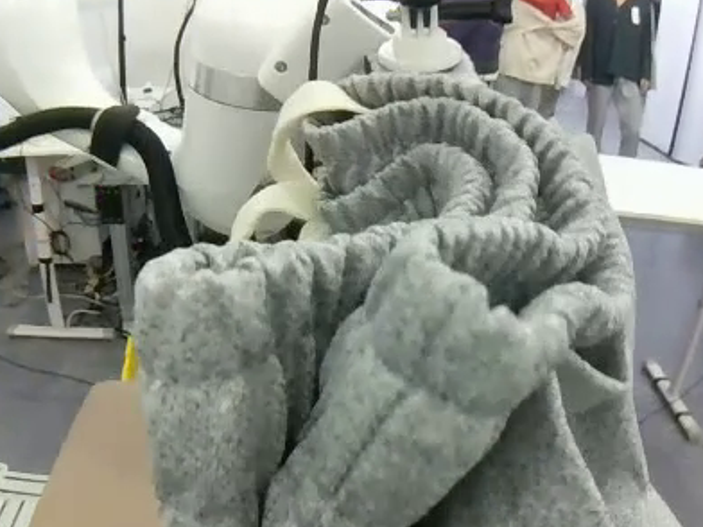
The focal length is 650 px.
Along the viewing direction, how far away is the spot at pixel x=671, y=436?
Answer:
Roughly 2.12 metres.
Please report the distance between the lens and the spot at pixel x=589, y=54.
Answer:
The camera is 4.02 metres from the spot at pixel x=589, y=54.
Find the depth of the spot at pixel x=2, y=434.
Answer:
About 1.99 metres from the camera.
What's the z-distance of the spot at pixel x=556, y=76 from the camera?
Answer:
About 3.90 metres from the camera.
dist the spot at pixel x=589, y=54 to the spot at pixel x=99, y=406?
Answer:
I get 4.04 metres.
What distance separates the spot at pixel x=27, y=380 from the camera?
Answer:
It's roughly 2.26 metres from the lens.
I want to know how far the spot at pixel x=99, y=406 is from the camera.
Answer:
Around 0.85 metres.
Distance, the spot at pixel x=2, y=434 to the spot at pixel x=671, y=436?
Answer:
Around 2.39 metres, point to point.
